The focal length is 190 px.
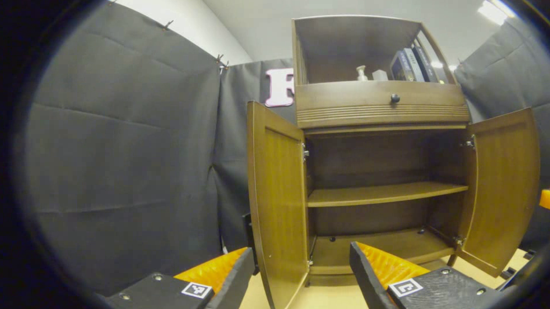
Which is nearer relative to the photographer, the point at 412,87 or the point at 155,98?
the point at 412,87

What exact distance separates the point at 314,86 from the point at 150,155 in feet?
2.553

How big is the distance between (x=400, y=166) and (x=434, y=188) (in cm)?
32.5

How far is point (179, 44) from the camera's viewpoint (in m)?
0.898

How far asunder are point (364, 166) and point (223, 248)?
42.47 inches

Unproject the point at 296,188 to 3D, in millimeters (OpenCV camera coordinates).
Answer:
(52, 98, 457)

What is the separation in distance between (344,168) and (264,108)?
64.2 centimetres

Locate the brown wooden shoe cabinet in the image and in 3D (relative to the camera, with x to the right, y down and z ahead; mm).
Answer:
(381, 112), at (312, -145, 472)

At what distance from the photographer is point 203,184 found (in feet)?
3.326

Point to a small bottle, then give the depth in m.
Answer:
(361, 72), 0.736 m

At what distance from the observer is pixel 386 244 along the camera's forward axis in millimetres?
618

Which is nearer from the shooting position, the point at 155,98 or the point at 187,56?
the point at 155,98

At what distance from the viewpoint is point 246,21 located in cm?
192.2

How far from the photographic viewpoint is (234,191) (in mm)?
1121

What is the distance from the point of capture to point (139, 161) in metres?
0.670

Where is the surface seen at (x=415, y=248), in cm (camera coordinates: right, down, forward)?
(55.7, 44.4, 50.0)

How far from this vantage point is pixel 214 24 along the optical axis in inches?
68.18

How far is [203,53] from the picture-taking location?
1129mm
